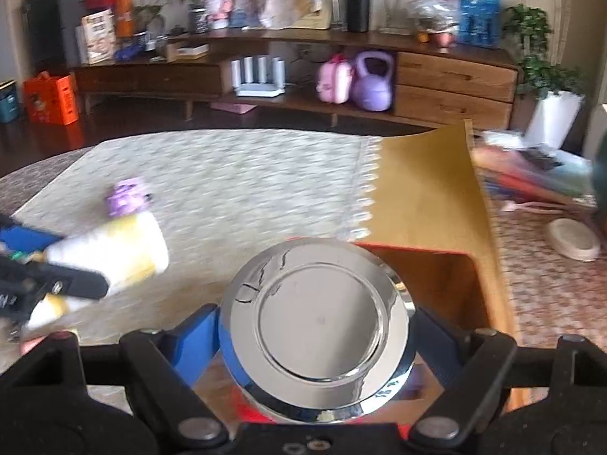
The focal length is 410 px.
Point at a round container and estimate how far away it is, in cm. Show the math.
Position in the image: (315, 323)
Opposite edges: (219, 331), (411, 331)
Size in the image = 411 − 219 = 192 px
True size ≈ 5.9 cm
Distance from the camera = focal length × true size ÷ size in the image = 410 × 5.9 ÷ 192 = 12.6 cm
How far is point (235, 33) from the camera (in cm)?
184.7
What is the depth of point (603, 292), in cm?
39.5
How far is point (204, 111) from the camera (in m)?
2.160
